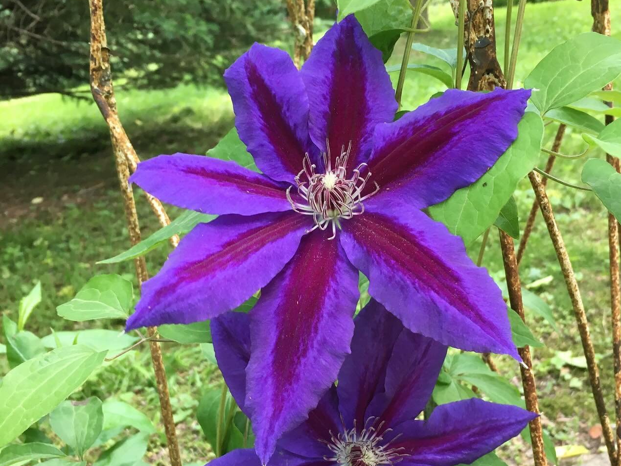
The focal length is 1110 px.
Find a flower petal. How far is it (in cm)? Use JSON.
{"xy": [299, 338], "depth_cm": 35.0}
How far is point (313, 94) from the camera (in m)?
0.375
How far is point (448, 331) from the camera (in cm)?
34.2
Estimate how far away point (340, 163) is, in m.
0.375
